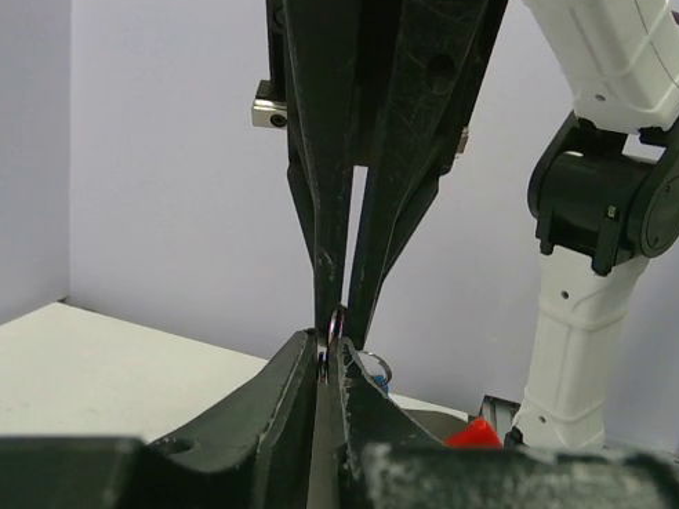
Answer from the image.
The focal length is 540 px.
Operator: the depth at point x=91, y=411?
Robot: About 645 millimeters
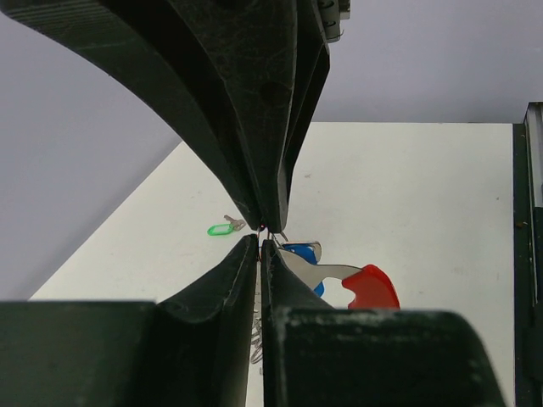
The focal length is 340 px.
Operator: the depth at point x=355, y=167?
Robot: About 603 millimeters
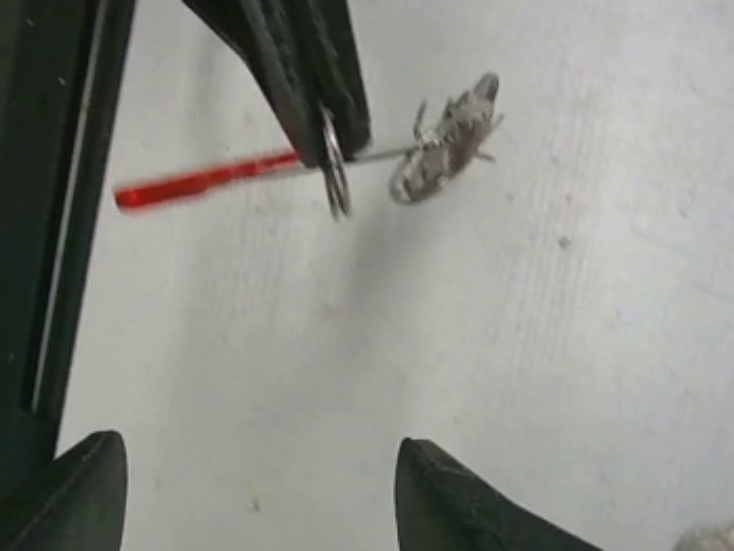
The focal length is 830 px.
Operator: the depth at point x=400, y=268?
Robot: About 395 millimeters
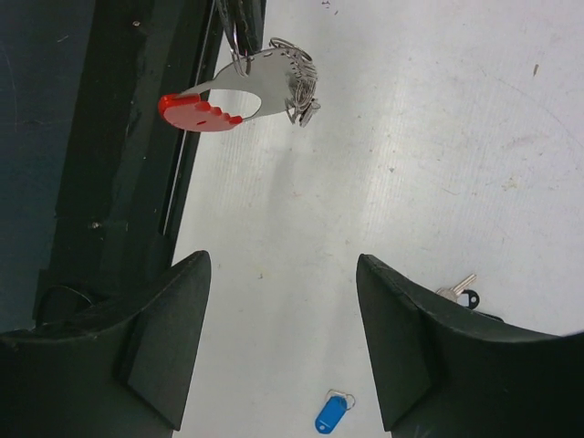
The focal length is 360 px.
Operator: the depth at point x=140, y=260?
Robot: About 431 millimeters
